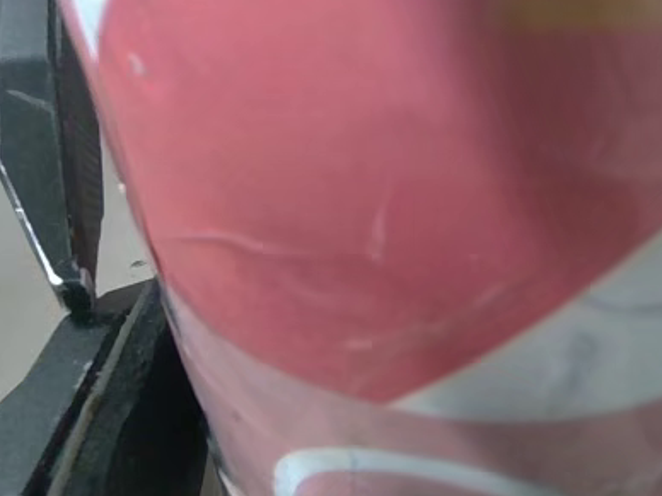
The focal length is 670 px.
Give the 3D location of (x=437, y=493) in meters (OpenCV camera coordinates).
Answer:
(0.009, 0.021, 0.056)

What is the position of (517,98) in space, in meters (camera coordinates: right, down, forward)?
(0.013, -0.010, 0.044)

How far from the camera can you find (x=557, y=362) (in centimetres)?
5.3

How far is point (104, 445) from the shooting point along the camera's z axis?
0.06 meters

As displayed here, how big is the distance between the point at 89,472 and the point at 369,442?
0.03 m

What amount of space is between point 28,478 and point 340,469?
26mm

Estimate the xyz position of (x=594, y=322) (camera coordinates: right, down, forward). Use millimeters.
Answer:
(21, 6, 52)

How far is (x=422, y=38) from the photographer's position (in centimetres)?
4.5

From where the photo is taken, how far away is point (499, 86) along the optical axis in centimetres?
4.4

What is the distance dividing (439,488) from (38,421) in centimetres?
3.6

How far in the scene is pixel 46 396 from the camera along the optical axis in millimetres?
65

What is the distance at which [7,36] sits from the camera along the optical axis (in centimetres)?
9.1

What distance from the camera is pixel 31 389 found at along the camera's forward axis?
0.07 metres

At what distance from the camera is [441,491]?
5.6 centimetres

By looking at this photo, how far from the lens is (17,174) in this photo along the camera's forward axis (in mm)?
84
